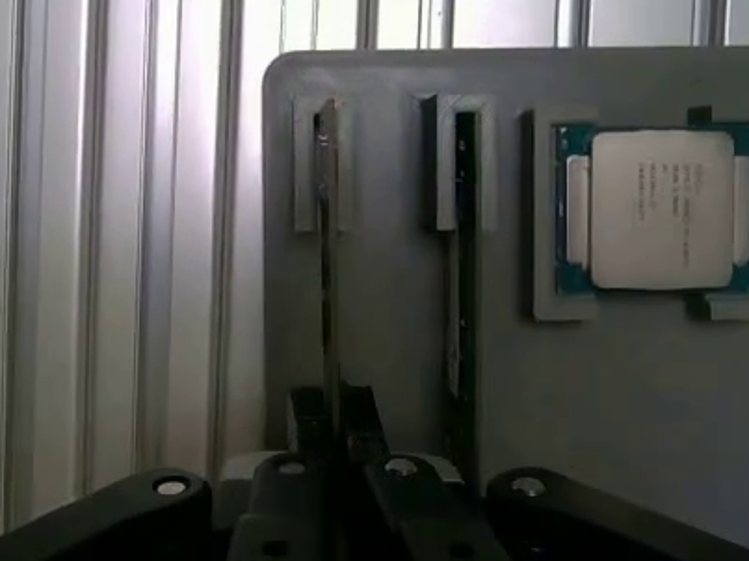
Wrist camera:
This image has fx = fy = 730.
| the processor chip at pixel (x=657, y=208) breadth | 4 centimetres. |
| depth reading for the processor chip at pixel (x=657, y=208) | 19 centimetres. |
